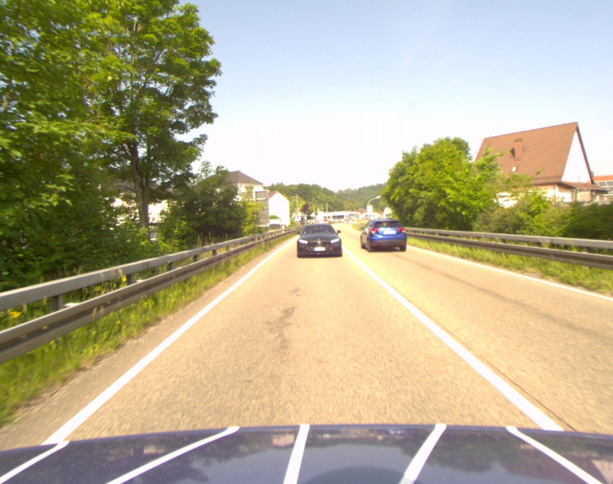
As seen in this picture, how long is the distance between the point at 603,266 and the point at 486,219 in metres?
10.5

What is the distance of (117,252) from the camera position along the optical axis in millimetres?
9457

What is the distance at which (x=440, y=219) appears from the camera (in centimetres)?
2359

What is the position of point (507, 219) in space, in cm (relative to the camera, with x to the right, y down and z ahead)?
(811, -95, 1621)

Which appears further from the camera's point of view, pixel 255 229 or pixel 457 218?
pixel 255 229

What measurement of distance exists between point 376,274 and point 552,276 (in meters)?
4.44

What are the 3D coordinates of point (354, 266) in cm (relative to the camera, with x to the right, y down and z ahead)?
(168, 84, 1397)

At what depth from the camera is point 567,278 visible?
9.24 metres

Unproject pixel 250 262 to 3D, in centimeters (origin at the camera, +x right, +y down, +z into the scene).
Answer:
(-225, 80, 1619)

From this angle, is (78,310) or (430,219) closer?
(78,310)

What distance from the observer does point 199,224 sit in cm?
1977

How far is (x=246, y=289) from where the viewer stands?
10.3 m

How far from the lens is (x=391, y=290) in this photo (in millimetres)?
9164

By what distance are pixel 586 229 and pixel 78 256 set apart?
526 inches

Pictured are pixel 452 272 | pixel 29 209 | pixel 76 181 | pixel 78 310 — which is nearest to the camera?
pixel 29 209

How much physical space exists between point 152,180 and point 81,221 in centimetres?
646

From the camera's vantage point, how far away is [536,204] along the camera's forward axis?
48.0ft

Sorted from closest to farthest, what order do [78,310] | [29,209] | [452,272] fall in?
1. [29,209]
2. [78,310]
3. [452,272]

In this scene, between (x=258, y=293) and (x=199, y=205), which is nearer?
(x=258, y=293)

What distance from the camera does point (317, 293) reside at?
30.3 ft

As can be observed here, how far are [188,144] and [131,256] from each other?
6741mm

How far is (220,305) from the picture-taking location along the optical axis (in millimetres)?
8362

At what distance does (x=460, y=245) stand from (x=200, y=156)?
35.0 ft
